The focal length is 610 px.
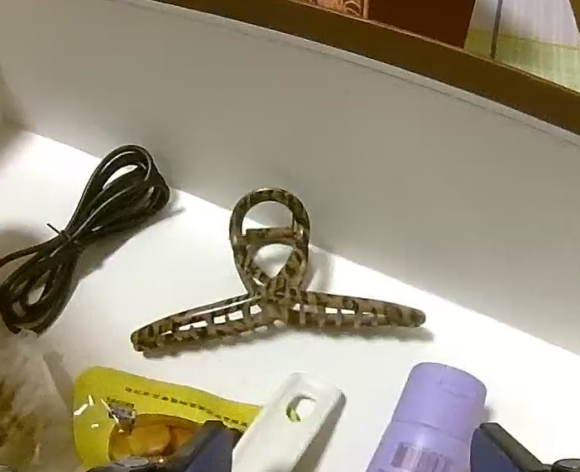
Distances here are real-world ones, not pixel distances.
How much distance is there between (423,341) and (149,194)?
0.121 metres

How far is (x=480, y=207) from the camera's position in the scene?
0.596 feet

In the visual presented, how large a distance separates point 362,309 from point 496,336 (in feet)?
0.173

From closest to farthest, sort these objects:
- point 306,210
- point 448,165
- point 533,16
point 448,165 → point 306,210 → point 533,16

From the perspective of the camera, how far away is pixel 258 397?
0.674ft

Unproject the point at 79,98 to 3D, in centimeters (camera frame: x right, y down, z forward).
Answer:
(-8.9, -5.8, 24.6)

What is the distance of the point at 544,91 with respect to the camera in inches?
5.69

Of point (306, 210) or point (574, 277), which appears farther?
point (306, 210)

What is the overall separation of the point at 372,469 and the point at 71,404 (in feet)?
0.338

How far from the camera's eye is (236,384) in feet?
0.683

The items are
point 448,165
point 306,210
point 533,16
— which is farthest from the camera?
point 533,16

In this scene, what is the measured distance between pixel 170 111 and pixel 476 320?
136 mm

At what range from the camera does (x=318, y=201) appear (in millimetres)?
218

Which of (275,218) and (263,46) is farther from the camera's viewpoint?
(275,218)

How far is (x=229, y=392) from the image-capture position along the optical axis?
0.207 metres

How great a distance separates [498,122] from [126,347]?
0.146 m

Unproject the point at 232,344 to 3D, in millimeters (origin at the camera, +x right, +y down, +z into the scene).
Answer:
(-20, 38, 218)

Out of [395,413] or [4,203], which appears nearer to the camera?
[395,413]

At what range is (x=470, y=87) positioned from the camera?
154 millimetres

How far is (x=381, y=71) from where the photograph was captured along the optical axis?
166 mm

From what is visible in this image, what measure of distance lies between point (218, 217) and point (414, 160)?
0.095 meters

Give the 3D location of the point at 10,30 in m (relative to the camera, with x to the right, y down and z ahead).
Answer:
(-0.119, -0.088, 0.234)

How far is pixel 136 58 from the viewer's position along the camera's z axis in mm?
212
